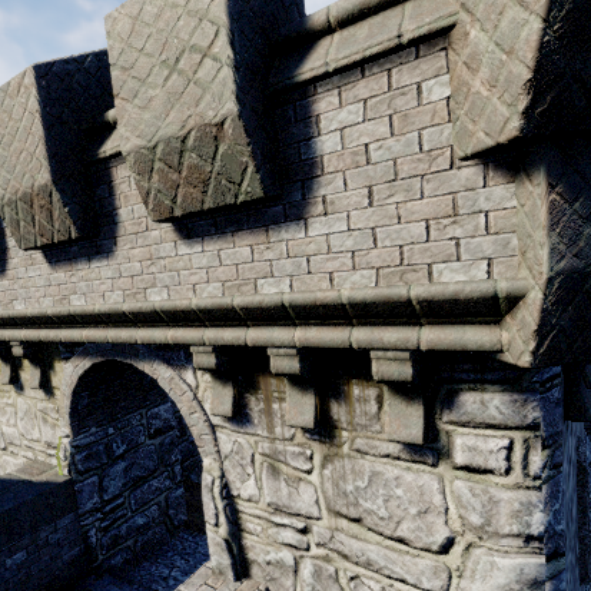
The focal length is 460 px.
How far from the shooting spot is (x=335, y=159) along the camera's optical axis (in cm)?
362

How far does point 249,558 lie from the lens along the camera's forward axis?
5.23m

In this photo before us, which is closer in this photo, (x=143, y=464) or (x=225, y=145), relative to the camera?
(x=225, y=145)

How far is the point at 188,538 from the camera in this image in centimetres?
854

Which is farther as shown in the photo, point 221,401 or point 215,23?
point 221,401

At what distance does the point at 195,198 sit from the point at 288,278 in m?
1.07

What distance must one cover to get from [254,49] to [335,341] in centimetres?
237

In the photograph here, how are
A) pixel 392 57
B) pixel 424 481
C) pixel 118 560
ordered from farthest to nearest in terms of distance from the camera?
pixel 118 560
pixel 424 481
pixel 392 57

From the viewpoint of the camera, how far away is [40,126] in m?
4.62

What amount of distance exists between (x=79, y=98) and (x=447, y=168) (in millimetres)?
4086

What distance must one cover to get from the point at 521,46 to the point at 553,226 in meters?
0.98

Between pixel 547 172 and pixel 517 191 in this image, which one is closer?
pixel 547 172

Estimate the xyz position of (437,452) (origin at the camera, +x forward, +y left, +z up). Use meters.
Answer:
(3.99, -1.17, -1.34)

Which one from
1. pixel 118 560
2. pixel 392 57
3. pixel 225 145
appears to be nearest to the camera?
pixel 392 57

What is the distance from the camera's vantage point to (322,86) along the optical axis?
3606mm

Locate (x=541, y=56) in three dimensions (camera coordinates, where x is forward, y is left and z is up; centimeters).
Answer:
(254, -119, 118)

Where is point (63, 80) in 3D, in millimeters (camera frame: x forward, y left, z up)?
(4854, 2544, 2339)

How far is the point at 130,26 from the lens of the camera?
3835 mm

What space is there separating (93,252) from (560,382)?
15.8 feet

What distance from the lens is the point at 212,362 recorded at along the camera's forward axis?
4678 millimetres

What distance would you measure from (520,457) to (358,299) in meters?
1.76

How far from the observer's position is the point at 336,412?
442cm

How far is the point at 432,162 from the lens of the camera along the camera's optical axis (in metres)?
3.29
